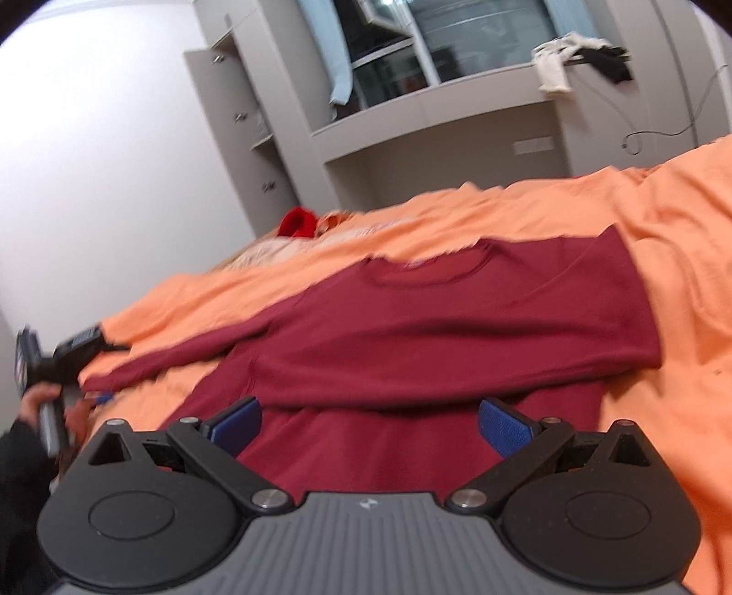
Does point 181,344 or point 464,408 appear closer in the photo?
point 464,408

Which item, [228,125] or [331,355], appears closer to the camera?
[331,355]

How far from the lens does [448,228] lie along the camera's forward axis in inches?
22.38

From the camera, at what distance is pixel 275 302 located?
0.56m

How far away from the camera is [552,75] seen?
109.7 centimetres

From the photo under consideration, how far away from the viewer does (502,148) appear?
1.91m

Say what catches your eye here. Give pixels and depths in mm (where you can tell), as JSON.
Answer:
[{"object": "white wall", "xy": [92, 160]}, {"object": "dark red long-sleeved sweater", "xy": [435, 329], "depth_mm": 293}, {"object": "orange bedspread", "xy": [677, 238]}, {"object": "shelf", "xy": [435, 105], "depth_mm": 1501}]

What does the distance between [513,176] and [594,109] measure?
2.844ft

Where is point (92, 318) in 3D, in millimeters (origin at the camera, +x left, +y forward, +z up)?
(1456, 1319, 11)

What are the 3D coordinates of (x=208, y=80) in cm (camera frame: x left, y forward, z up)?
(116.6, 174.9, 170.1)

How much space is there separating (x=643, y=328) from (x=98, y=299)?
78.96 inches

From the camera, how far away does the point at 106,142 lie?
4.161 ft

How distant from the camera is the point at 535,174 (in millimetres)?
1898

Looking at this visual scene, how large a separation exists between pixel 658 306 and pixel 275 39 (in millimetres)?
2422

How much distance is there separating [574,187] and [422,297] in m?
0.38

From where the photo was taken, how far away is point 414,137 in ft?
6.92

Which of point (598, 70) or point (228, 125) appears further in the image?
point (228, 125)

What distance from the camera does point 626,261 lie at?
0.23 meters
